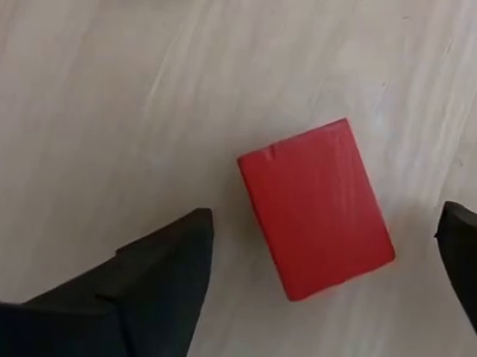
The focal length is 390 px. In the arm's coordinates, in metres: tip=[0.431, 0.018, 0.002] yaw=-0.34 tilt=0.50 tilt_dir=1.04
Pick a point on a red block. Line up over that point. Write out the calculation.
Red block: pixel (315, 207)
Spot straight below the gripper: (328, 223)
Offset right in the image ~ -0.006 m
Offset up in the image ~ 0.004 m
Image right, in the arm's axes = (cos(yaw), sin(yaw)) = (cos(-0.34), sin(-0.34)) = (0.943, -0.333)
Image up, in the arm's axes = (-sin(yaw), cos(yaw)) = (0.333, 0.943)
Move = offset right * image right + offset up * image up = -0.006 * (0.943, -0.333) + 0.004 * (0.333, 0.943) = (-0.004, 0.006) m
New position = tip + move = (0.431, 0.018) + (-0.004, 0.006) = (0.427, 0.024) m
Length of the move = sqrt((-0.004)**2 + 0.006**2) = 0.007 m
Already lined up (within 0.02 m)? 0.007 < 0.02, so yes
